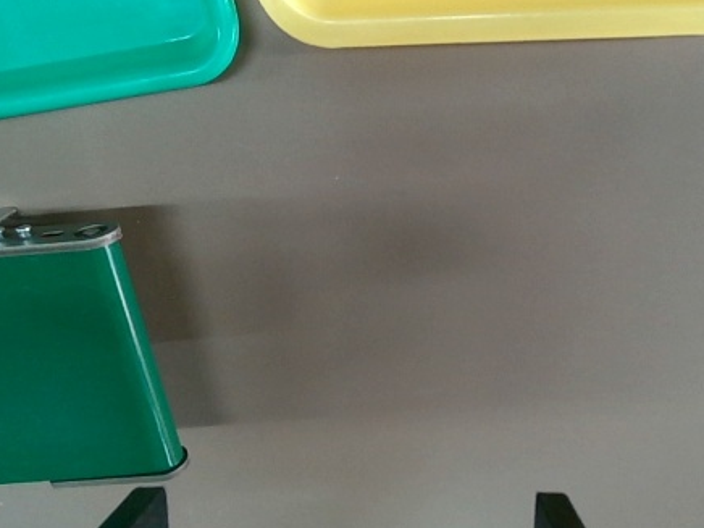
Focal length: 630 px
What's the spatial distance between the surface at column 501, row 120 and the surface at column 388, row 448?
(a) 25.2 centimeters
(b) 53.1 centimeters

(a) 25.2 centimeters

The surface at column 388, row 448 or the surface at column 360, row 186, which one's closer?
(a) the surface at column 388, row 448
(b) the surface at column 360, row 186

(b) the surface at column 360, row 186

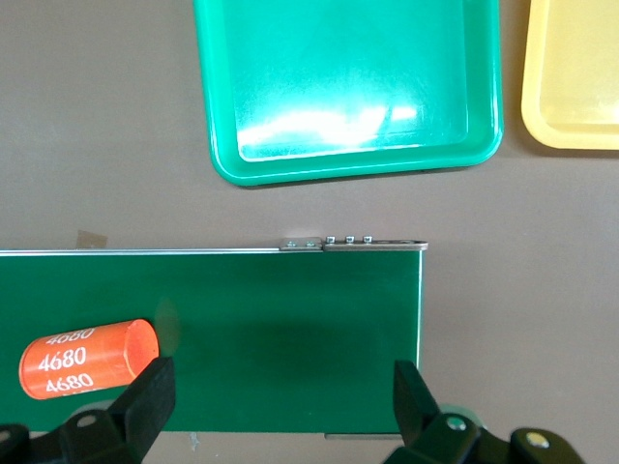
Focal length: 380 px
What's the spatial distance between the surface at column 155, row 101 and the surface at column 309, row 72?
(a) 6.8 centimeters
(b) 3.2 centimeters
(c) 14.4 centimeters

(c) 14.4 centimeters

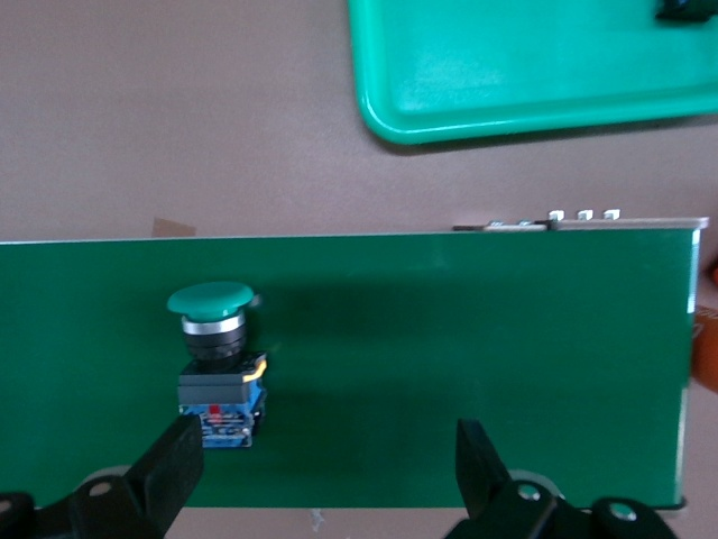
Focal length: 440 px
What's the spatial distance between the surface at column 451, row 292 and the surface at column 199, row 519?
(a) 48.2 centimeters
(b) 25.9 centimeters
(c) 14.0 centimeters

(b) 25.9 centimeters

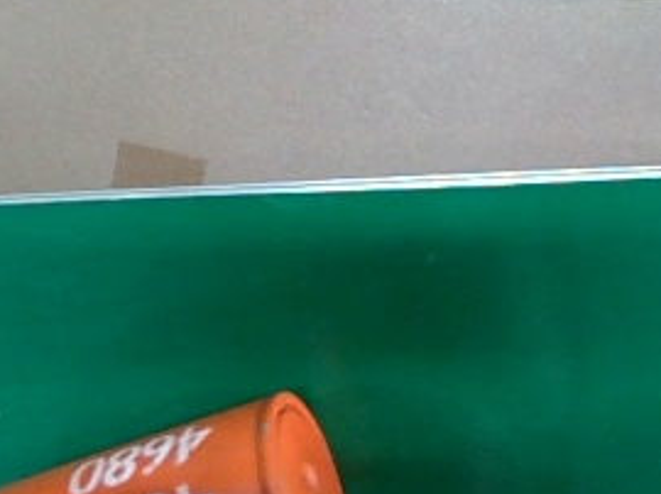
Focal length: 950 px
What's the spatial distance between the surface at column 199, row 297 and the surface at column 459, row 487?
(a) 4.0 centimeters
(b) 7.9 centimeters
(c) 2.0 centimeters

(b) 7.9 centimeters

